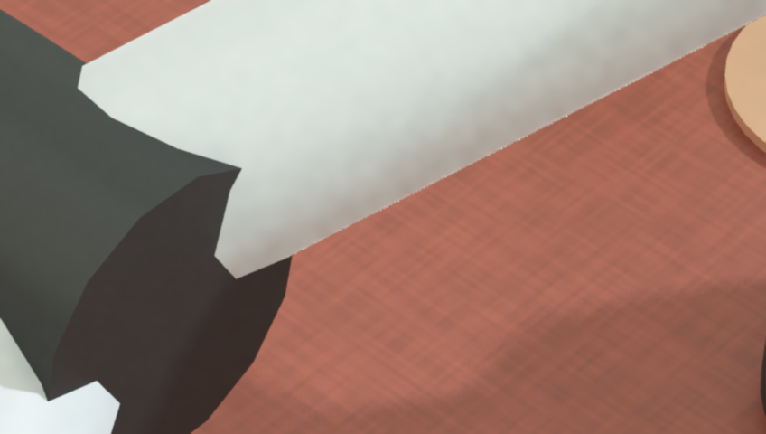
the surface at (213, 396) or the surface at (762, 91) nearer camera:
The surface at (213, 396).
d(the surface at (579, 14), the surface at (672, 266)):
292 mm.
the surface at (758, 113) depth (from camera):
967 mm.
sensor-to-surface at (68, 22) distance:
1006 mm.
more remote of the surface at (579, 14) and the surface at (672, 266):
The surface at (672, 266).
